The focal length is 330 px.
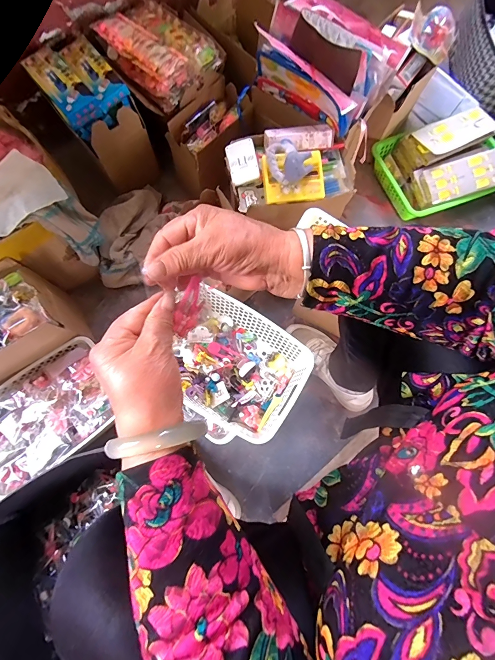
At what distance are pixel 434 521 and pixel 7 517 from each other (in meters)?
0.744

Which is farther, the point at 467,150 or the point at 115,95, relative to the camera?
the point at 467,150

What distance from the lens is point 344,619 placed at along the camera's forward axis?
198 mm

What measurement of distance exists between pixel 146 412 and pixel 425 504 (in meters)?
0.190

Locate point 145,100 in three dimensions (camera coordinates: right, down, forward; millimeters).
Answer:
(-227, -508, 734)

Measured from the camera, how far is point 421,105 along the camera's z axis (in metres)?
1.008

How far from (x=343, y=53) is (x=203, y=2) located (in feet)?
1.570

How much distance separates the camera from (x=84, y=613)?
0.823 ft

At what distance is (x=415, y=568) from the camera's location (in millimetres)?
185

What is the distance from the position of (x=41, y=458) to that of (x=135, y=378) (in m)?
0.530

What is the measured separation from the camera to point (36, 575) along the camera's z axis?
0.628m

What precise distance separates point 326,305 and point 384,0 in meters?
1.642

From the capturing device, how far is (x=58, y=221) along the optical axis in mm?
606

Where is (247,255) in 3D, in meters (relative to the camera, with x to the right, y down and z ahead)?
(0.000, -0.060, 0.266)

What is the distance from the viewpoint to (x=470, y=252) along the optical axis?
27.4 cm

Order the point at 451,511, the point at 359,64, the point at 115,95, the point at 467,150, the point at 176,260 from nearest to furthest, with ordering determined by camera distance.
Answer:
the point at 451,511 < the point at 176,260 < the point at 359,64 < the point at 115,95 < the point at 467,150

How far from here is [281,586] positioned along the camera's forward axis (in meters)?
0.324

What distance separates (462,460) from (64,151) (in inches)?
43.79

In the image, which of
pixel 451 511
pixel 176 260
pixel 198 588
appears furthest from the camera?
pixel 176 260

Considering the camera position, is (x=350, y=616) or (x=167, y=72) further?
(x=167, y=72)

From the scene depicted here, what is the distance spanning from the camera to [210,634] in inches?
7.98

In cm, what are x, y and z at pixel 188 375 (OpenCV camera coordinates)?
(-11.4, 8.8, 63.3)

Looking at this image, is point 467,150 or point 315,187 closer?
point 315,187
